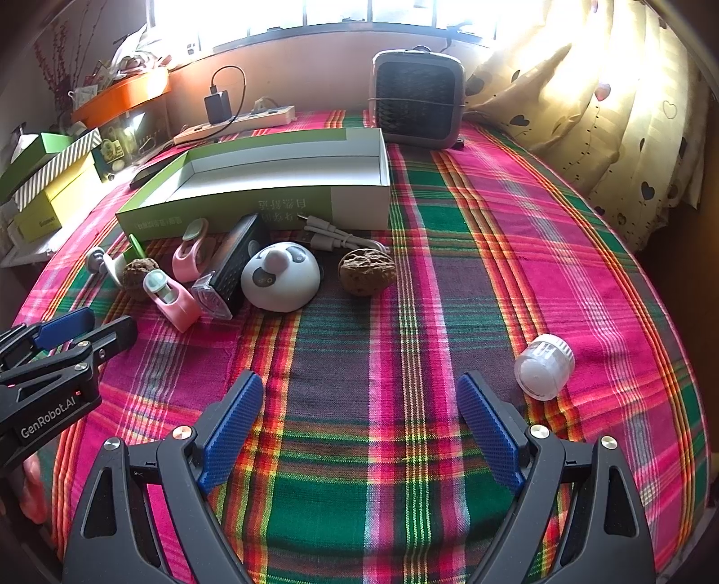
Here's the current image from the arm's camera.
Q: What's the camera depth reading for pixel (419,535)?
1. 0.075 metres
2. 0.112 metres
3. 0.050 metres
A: 1
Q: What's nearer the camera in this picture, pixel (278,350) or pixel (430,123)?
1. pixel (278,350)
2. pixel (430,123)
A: 1
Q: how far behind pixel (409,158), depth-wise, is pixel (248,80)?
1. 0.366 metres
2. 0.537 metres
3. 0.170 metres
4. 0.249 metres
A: 3
